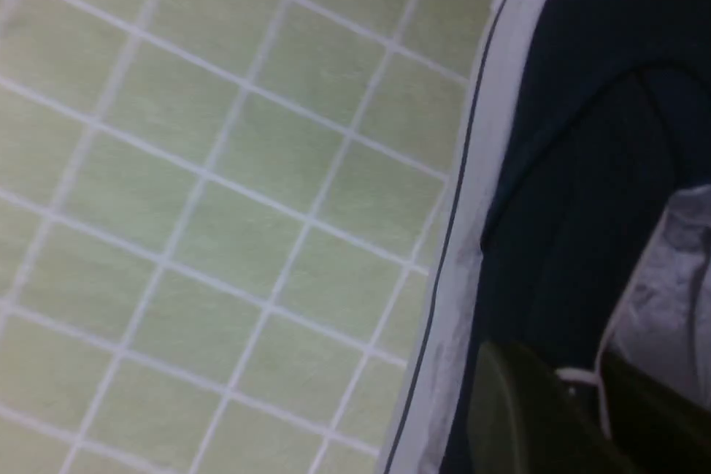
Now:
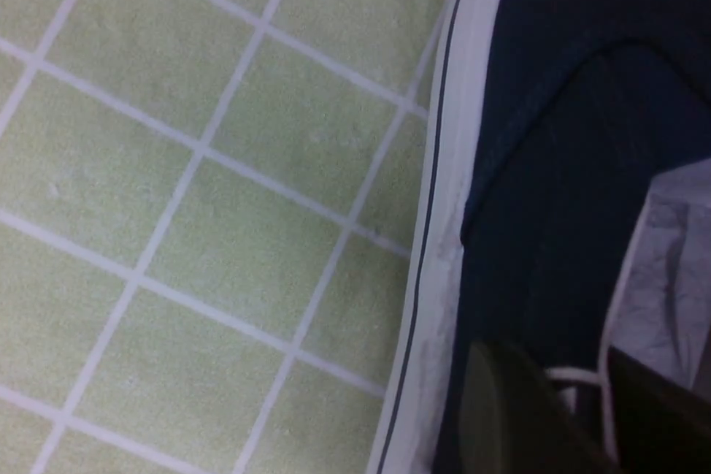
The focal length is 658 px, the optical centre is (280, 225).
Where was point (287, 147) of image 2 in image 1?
[306, 81]
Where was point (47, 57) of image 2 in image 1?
[144, 28]
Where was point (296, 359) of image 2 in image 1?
[313, 226]
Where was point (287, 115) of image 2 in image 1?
[305, 58]
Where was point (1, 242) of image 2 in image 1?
[122, 151]
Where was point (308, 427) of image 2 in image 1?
[321, 270]
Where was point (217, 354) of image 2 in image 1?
[260, 222]
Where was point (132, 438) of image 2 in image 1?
[208, 273]
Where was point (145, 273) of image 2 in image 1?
[212, 170]
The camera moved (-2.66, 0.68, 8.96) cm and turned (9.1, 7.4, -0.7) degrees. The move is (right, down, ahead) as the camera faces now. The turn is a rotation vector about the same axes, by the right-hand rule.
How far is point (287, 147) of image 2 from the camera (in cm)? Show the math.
Match in image 1: (306, 81)
Lens distortion: small
Corrected for the turn = (306, 81) rotated by (-9.1, -7.4, 0.7) degrees = (222, 187)
Disparity in x = 222 - 287 = -65 px
Pixels from centre = 222 - 280 = -58 px
Depth = (focal length * move right - pixels from centre * move ahead) / disparity = (658 * (-2.66) - (-58) * 8.96) / (-65) = (-1750.28 - (-519.68)) / (-65) = -1230.6 / (-65) = 18.9 cm
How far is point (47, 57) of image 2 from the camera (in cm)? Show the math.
Match in image 1: (144, 28)
Lens distortion: small
Corrected for the turn = (144, 28) rotated by (-9.1, -7.4, 0.7) degrees = (61, 131)
Disparity in y = 131 - 57 = 74 px
Pixels from centre = 131 - 225 = -94 px
Depth = (focal length * move down - pixels from centre * move ahead) / disparity = (658 * 0.68 - (-94) * 8.96) / 74 = (447.44 - (-842.24)) / 74 = 1289.68 / 74 = 17.4 cm
